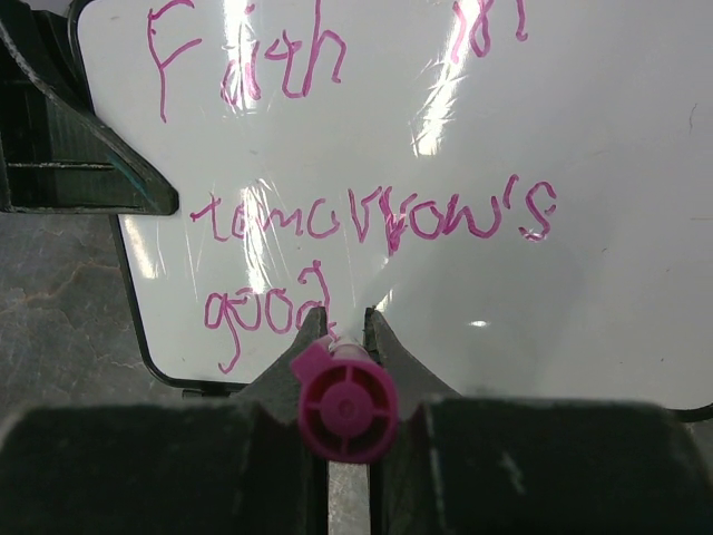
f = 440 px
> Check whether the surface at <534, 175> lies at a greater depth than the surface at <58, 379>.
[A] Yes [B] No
B
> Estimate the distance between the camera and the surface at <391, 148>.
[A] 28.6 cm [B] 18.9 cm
B
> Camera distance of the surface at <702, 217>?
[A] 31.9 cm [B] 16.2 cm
B
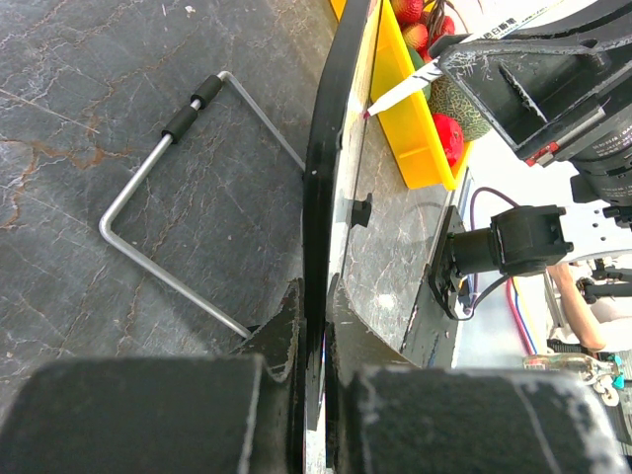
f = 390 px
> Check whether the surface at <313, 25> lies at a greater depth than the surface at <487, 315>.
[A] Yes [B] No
B
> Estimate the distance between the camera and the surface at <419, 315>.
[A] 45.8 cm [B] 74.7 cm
A
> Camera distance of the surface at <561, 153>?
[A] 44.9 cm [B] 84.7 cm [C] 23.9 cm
C
